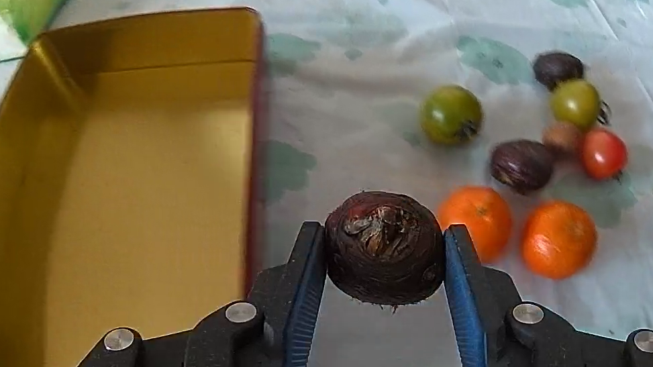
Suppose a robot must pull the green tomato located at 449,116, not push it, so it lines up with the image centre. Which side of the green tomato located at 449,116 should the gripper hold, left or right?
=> Left.
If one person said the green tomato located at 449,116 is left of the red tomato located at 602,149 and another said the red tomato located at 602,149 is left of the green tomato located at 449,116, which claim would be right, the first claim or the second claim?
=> The first claim.
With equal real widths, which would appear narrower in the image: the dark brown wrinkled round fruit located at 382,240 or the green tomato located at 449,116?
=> The green tomato.
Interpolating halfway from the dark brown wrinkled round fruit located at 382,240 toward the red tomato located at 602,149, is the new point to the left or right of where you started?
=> Right.
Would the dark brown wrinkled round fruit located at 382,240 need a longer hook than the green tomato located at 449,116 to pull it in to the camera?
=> No.
